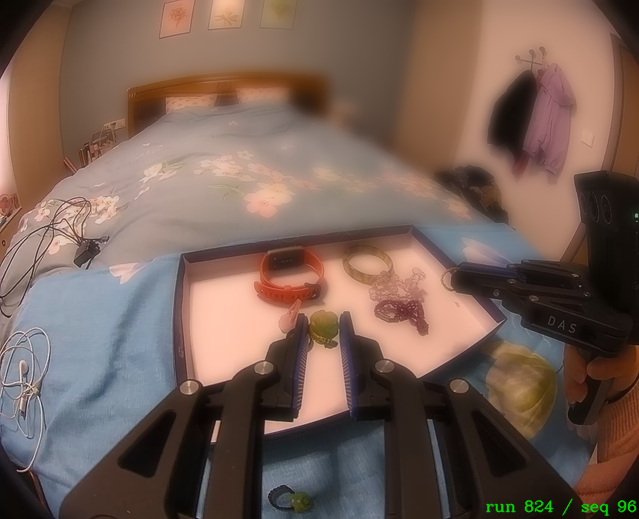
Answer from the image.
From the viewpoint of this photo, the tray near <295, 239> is 27.0 centimetres away.
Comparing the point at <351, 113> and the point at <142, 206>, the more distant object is the point at <351, 113>.
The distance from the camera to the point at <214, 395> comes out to 7.0 centimetres.
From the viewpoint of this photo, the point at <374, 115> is 220.2 centimetres away.
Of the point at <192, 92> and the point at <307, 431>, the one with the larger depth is the point at <192, 92>.
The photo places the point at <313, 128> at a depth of 150.8 centimetres.
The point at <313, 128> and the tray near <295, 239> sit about 150.6 centimetres from each other.
